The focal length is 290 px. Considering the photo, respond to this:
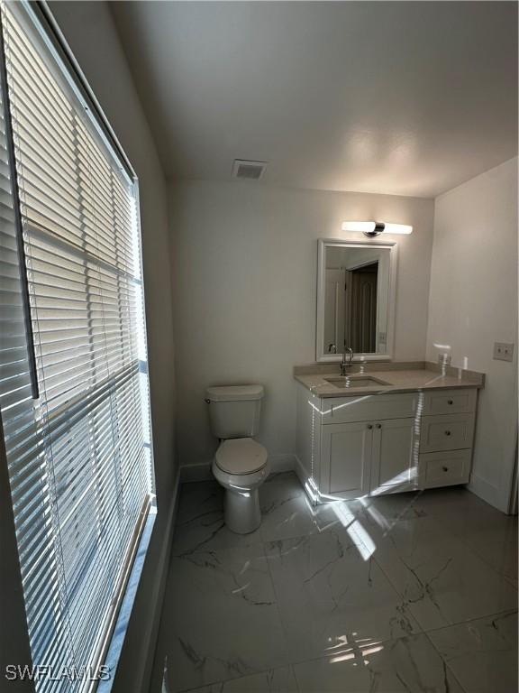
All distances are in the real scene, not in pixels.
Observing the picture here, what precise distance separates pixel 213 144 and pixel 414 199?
5.78 ft

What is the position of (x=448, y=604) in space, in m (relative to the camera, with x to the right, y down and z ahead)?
(0.91, 1.24, 1.40)

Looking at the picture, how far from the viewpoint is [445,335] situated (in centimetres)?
244

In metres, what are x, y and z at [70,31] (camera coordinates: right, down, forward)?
(-0.44, -0.74, 0.68)

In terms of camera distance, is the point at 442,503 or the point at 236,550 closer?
the point at 236,550

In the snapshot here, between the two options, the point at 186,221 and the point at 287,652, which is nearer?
the point at 287,652

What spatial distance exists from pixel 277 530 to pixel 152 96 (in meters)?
2.45

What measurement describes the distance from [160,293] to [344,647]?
1916mm

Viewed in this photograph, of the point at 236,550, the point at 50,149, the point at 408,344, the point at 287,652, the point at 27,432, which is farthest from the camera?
the point at 408,344

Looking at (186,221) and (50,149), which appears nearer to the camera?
(50,149)

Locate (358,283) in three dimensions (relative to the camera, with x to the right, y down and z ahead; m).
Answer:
(0.83, -0.53, 2.46)

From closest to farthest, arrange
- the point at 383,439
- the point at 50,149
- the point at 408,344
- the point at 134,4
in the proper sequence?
the point at 50,149 → the point at 134,4 → the point at 383,439 → the point at 408,344

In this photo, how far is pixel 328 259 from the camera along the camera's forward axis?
7.82 ft

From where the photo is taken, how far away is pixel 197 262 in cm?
221

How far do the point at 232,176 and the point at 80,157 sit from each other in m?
1.56

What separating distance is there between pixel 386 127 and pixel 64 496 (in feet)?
6.83

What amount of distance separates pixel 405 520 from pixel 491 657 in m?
0.78

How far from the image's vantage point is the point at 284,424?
251 cm

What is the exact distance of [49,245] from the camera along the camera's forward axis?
0.60m

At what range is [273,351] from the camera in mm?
2406

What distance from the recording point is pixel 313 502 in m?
2.11

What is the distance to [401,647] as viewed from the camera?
1226mm

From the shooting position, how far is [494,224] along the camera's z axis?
203cm
